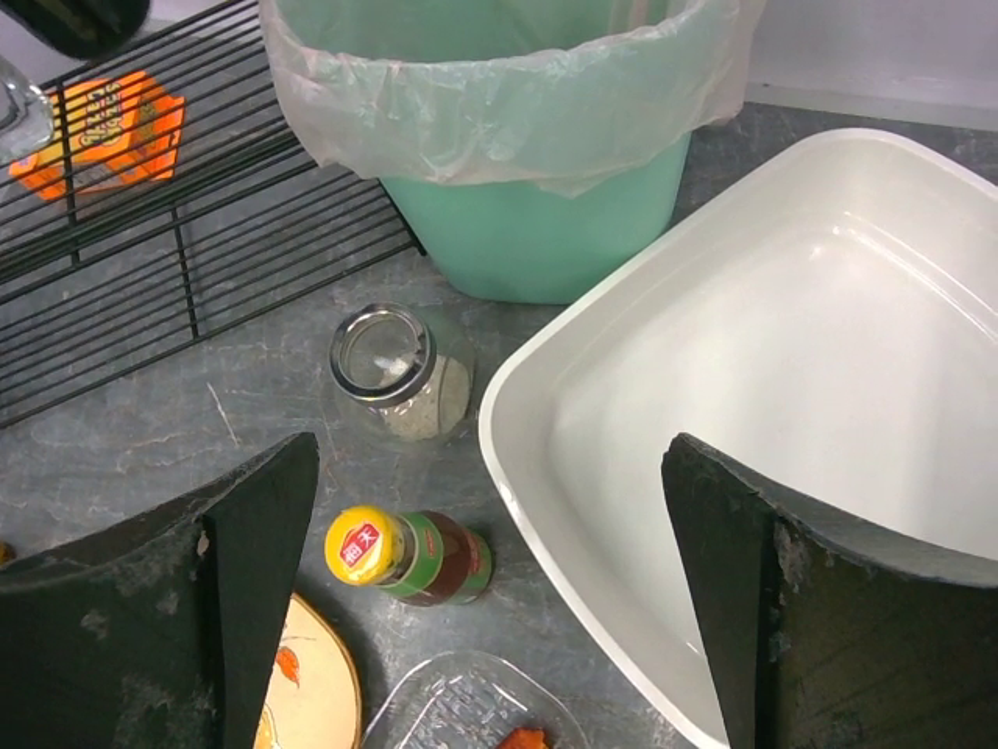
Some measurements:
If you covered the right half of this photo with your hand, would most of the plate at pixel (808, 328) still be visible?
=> no
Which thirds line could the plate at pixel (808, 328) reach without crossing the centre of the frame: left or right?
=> right
